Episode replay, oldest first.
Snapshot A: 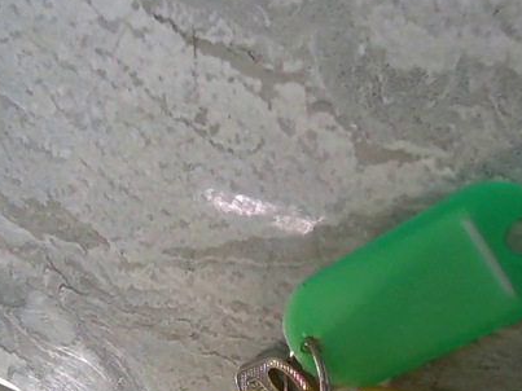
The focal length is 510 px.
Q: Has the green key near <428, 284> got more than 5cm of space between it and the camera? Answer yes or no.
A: yes
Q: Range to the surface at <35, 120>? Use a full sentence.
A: The surface at <35, 120> appears at a camera distance of 10.9cm.
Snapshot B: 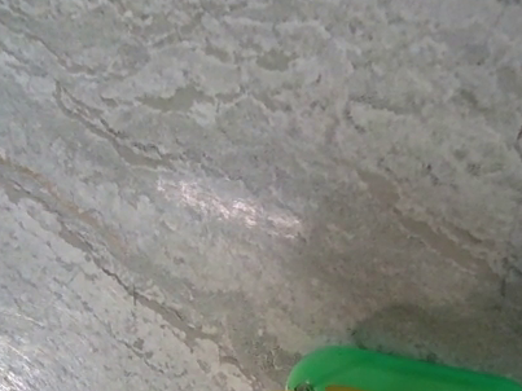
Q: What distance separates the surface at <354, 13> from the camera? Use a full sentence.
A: From the viewpoint of this photo, the surface at <354, 13> is 7.8cm away.
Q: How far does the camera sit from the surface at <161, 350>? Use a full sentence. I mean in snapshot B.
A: The distance between the lens and the surface at <161, 350> is 11.3cm.
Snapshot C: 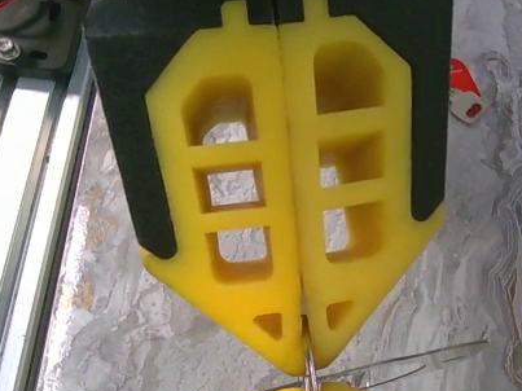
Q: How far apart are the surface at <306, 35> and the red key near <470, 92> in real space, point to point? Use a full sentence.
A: The 3D distance between the surface at <306, 35> and the red key near <470, 92> comes to 31.0cm.
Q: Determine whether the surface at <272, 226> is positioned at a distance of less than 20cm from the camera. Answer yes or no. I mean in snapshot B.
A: yes
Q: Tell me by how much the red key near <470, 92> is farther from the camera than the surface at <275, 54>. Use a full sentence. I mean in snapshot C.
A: Depth-wise, the red key near <470, 92> exceeds the surface at <275, 54> by 27.1cm.
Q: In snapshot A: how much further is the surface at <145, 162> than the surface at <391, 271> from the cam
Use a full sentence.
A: Taking the surface at <391, 271> as the reference, the surface at <145, 162> is farther away by 2.2cm.
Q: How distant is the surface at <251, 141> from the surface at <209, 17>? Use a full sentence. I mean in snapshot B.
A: The estimated distance from the surface at <251, 141> to the surface at <209, 17> is 2.2cm.
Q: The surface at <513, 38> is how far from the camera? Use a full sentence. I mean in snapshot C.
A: Seen from the camera, the surface at <513, 38> lies at a depth of 38.0cm.
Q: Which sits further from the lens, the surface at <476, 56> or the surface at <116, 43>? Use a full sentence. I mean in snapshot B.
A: Of the surface at <116, 43> and the surface at <476, 56>, the one farther from the camera is the surface at <116, 43>.
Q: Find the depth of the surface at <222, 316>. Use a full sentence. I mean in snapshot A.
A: The z-distance from the camera to the surface at <222, 316> is 10.0cm.
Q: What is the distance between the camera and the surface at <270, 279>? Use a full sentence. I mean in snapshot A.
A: The surface at <270, 279> has a depth from the camera of 9.3cm.
